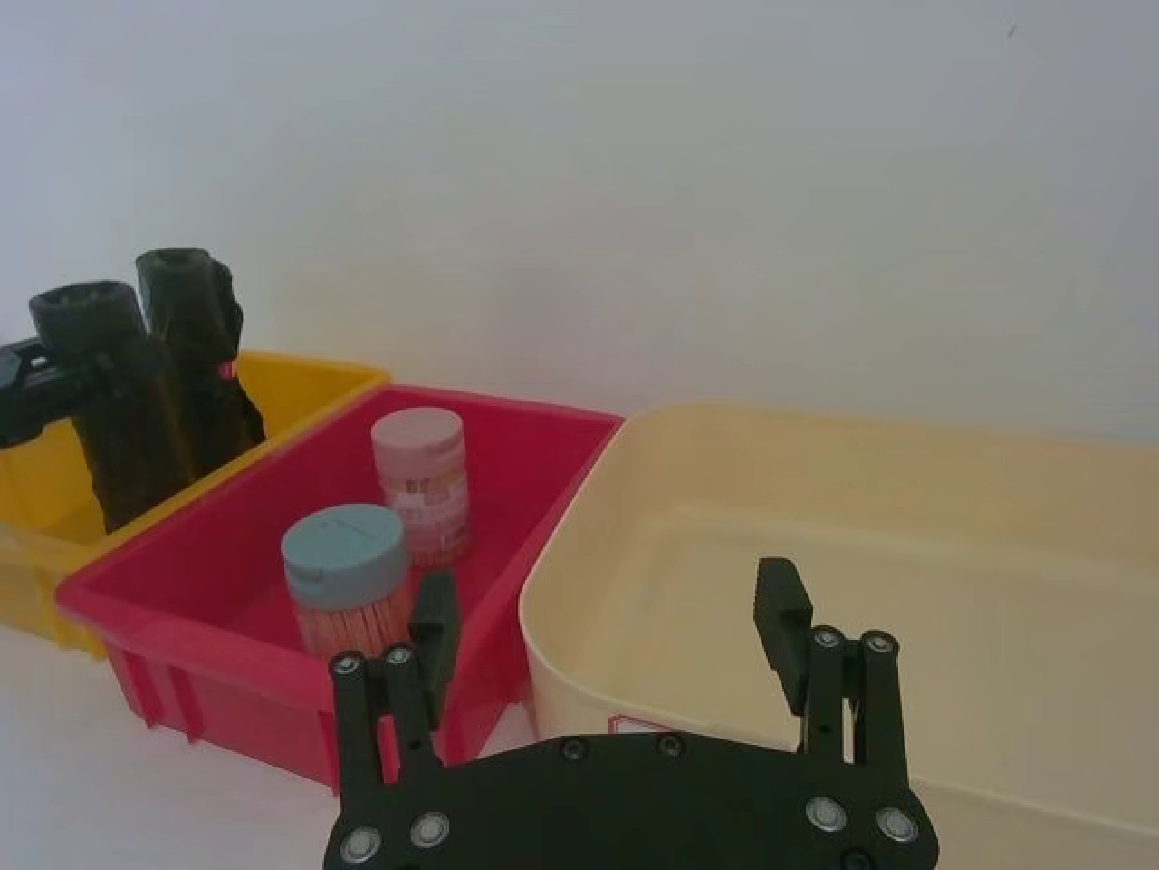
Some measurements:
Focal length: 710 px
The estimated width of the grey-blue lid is 2 inches.
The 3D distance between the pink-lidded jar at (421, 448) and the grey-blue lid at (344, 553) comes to 4 inches.
